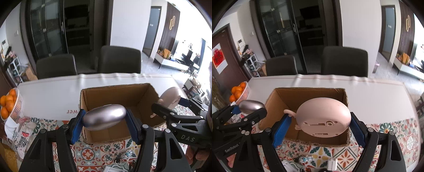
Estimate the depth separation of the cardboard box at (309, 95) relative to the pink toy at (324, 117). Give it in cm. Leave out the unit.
16.2

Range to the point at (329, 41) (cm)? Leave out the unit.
124.6

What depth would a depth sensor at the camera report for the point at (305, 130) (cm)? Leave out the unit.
10.4

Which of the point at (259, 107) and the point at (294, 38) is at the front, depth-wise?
point at (259, 107)

